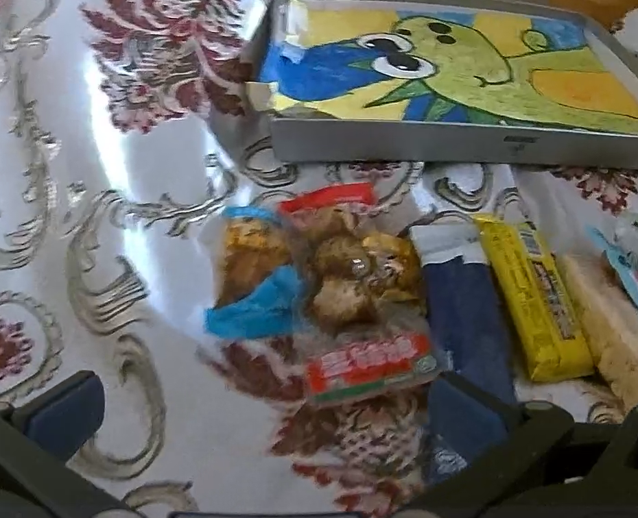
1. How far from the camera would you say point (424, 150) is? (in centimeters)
From where the picture was taken, point (424, 150) is about 32.5 centimeters away.
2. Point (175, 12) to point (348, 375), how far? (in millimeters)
A straight line from point (175, 12) to point (348, 375) would be 331 millimeters long.
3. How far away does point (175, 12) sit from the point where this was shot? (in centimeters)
Looking through the camera, point (175, 12) is about 38.1 centimeters away.
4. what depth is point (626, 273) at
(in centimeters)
The camera sees point (626, 273) at a depth of 26.3 centimeters.
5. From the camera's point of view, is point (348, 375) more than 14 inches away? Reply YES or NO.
NO
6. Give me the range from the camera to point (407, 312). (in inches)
In this image, the depth of point (407, 312) is roughly 10.0 inches.
